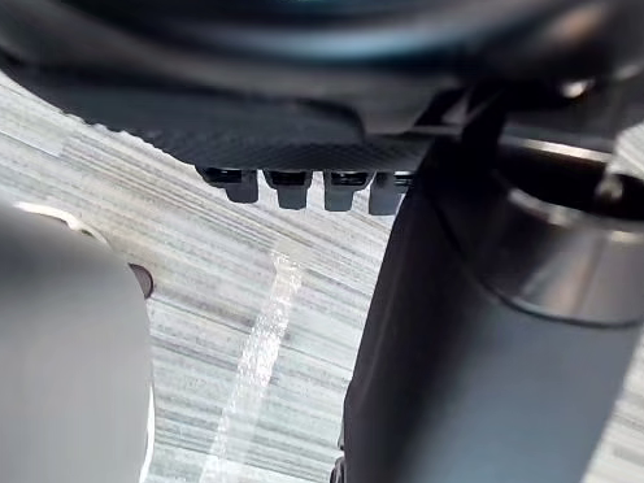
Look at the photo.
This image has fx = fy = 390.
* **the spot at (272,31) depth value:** 1.7 inches
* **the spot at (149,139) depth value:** 2.8 inches
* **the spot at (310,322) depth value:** 24.0 inches
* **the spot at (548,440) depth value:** 1.9 inches
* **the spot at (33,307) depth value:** 5.5 inches
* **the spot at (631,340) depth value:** 1.8 inches
